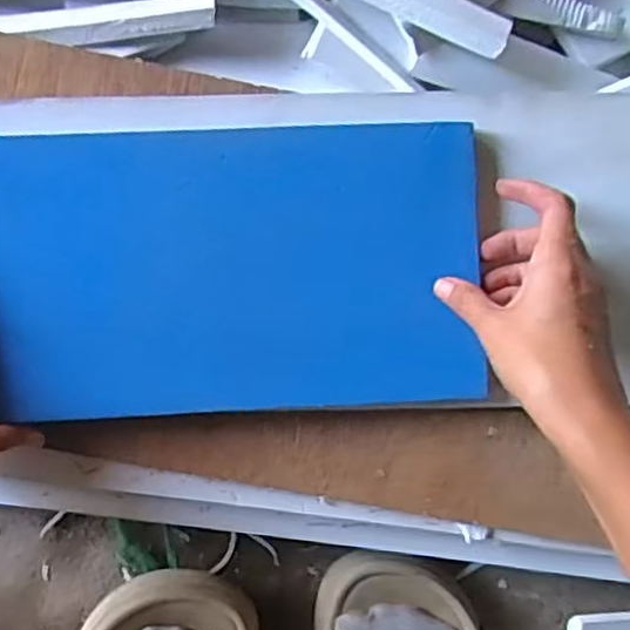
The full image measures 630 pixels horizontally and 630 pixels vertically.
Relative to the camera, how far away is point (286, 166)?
426mm

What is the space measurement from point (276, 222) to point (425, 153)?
0.090m

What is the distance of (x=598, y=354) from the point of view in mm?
362

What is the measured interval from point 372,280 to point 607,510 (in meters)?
0.166

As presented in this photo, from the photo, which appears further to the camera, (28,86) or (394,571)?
(394,571)

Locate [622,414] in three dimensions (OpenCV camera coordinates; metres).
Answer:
(0.129, 0.042, 0.344)

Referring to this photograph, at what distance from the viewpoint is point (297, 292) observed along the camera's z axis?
430 millimetres

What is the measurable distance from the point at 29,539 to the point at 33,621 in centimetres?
5.2

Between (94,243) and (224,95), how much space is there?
11.3 cm

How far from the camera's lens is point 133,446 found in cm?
42.1

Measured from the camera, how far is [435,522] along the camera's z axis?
1.498 ft

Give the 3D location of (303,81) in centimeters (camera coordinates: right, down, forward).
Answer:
(-0.8, -14.2, 47.1)

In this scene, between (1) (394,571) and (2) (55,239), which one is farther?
(1) (394,571)

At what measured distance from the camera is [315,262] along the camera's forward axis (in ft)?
1.415

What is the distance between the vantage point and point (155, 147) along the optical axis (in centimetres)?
41.3

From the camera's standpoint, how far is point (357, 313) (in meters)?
0.432

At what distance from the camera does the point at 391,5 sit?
439 mm

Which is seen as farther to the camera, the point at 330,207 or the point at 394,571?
the point at 394,571

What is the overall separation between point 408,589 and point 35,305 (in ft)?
0.948

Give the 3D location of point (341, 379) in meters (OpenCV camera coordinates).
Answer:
(0.014, 0.036, 0.431)

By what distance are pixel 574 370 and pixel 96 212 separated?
249mm
